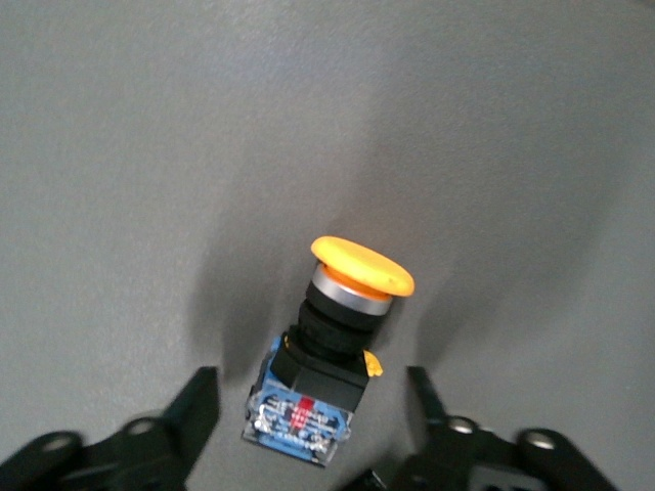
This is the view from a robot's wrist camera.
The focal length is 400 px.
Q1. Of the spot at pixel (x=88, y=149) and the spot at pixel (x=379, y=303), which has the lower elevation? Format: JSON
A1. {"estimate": "spot at pixel (x=88, y=149)"}

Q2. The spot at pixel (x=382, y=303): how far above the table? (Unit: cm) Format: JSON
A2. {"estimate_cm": 2.9}

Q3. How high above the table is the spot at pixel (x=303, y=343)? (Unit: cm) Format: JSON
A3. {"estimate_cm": 2.3}

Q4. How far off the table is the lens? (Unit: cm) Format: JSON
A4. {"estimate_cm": 15.6}

